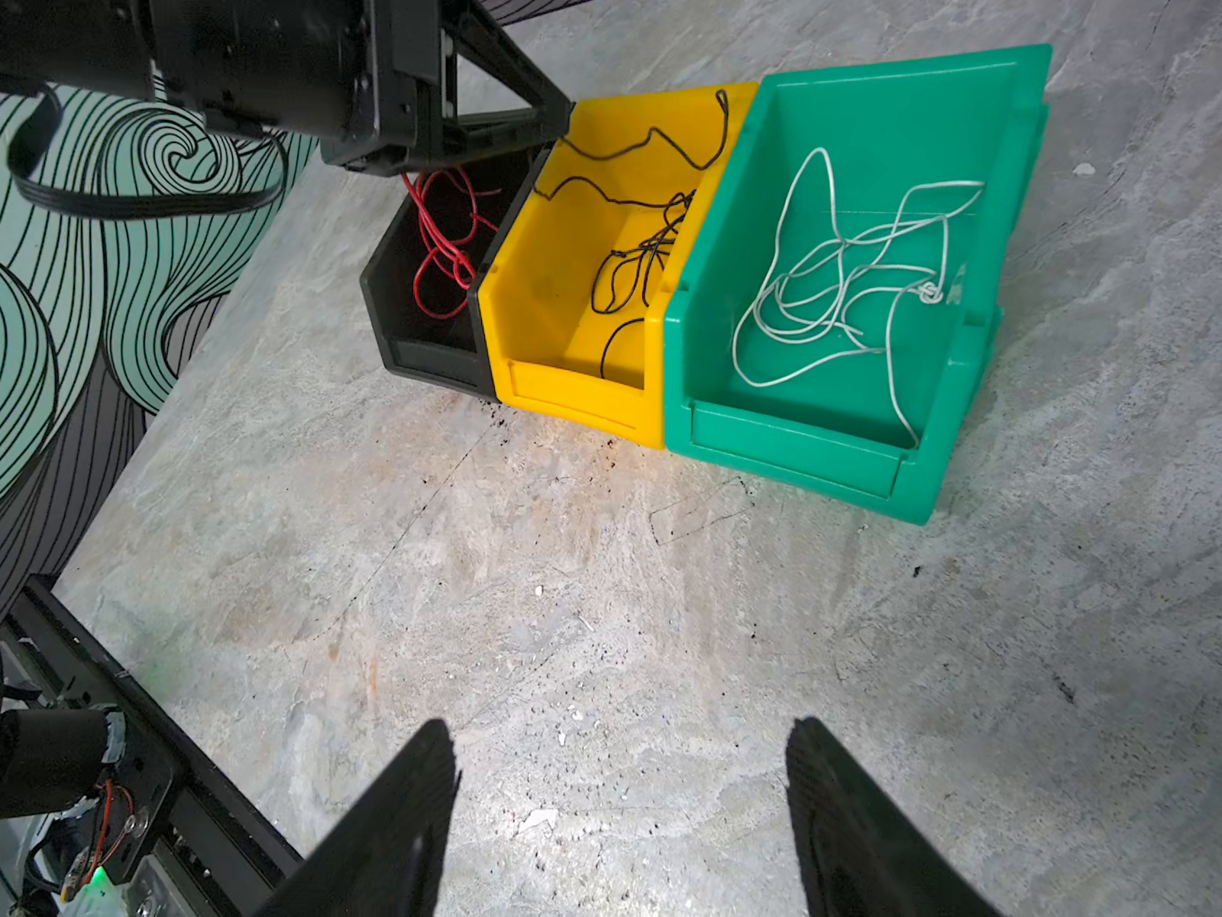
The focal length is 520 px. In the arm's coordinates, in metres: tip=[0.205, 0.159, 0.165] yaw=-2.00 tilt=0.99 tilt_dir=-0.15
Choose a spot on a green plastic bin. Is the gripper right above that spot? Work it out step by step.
Green plastic bin: at (939, 119)
Where the gripper would land: (755, 734)
Offset right in the image ≈ 0.123 m
Offset up in the image ≈ 0.231 m
Image right, in the arm's axes = (cos(yaw), sin(yaw)) = (cos(-2.00), sin(-2.00)) = (-0.416, -0.909)
Image up, in the arm's axes = (-sin(yaw), cos(yaw)) = (0.909, -0.416)
Move = offset right × image right + offset up × image up = 0.123 × (-0.416, -0.909) + 0.231 × (0.909, -0.416) = (0.159, -0.208) m
Goal = tip + move = (0.205, 0.159) + (0.159, -0.208) = (0.364, -0.049) m
Length of the move = √(0.159² + (-0.208)²) = 0.262 m
Lined up (within 0.02 m)? 0.262 ≥ 0.02, so no
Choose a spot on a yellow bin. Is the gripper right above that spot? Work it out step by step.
Yellow bin: at (561, 345)
Where the gripper would land: (755, 734)
Offset right in the image ≈ -0.098 m
Offset up in the image ≈ 0.220 m
Image right, in the arm's axes = (cos(yaw), sin(yaw)) = (cos(-2.00), sin(-2.00)) = (-0.416, -0.909)
Image up, in the arm's axes = (-sin(yaw), cos(yaw)) = (0.909, -0.416)
Move = offset right × image right + offset up × image up = -0.098 × (-0.416, -0.909) + 0.220 × (0.909, -0.416) = (0.241, -0.002) m
Goal = tip + move = (0.205, 0.159) + (0.241, -0.002) = (0.446, 0.157) m
Length of the move = √(0.241² + (-0.002)²) = 0.241 m
Lined up (within 0.02 m)? 0.241 ≥ 0.02, so no
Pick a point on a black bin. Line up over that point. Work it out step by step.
Black bin: at (434, 351)
Where the gripper would land: (755, 734)
Offset right in the image ≈ -0.178 m
Offset up in the image ≈ 0.218 m
Image right, in the arm's axes = (cos(yaw), sin(yaw)) = (cos(-2.00), sin(-2.00)) = (-0.416, -0.909)
Image up, in the arm's axes = (-sin(yaw), cos(yaw)) = (0.909, -0.416)
Move = offset right × image right + offset up × image up = -0.178 × (-0.416, -0.909) + 0.218 × (0.909, -0.416) = (0.272, 0.071) m
Goal = tip + move = (0.205, 0.159) + (0.272, 0.071) = (0.477, 0.230) m
Length of the move = √(0.272² + 0.071²) = 0.281 m
Lined up before the move (within 0.02 m)? 0.281 ≥ 0.02, so no
